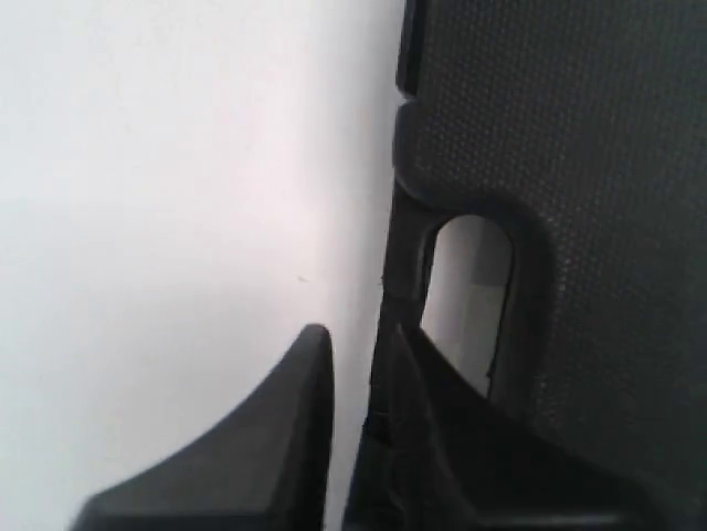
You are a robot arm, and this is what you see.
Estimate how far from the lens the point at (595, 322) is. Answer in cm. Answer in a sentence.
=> It's 13.0cm away.
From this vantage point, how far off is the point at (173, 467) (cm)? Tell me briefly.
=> Approximately 6.4cm.
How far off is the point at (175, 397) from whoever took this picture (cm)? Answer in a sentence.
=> The camera is 23.1cm from the point at (175, 397).
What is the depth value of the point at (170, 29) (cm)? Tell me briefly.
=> 20.4cm or so.
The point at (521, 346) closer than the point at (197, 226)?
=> Yes.
